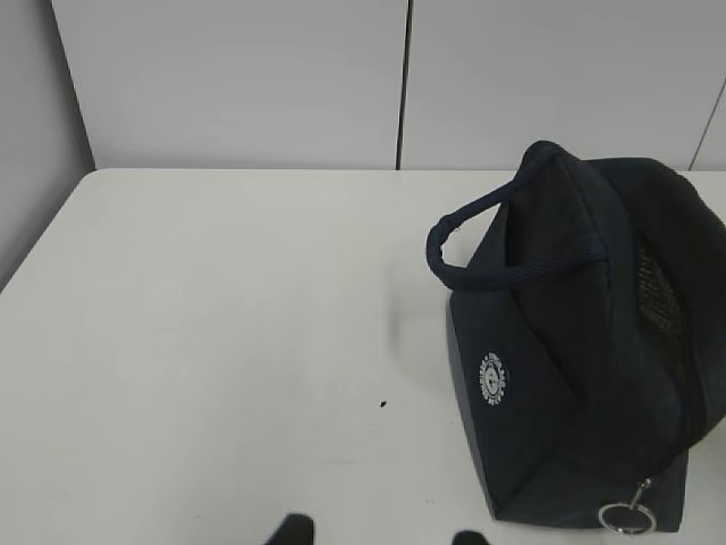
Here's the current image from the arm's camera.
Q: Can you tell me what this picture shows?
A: A dark navy fabric bag with a looped handle, a round white emblem and a metal ring sits on the right side of a white surface, with pale panels behind it and two dark gripper tips at the bottom edge.
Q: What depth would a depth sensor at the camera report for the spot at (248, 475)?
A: approx. 380 mm
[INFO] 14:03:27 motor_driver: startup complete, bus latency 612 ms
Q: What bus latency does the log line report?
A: The log line reports a bus latency of 612 ms.
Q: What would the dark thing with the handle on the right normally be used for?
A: Carrying and storing things
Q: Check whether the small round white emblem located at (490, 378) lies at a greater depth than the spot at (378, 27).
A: no
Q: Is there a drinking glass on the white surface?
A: No, there is no drinking glass on the white surface.
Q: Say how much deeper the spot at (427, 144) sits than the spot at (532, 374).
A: approx. 319 mm
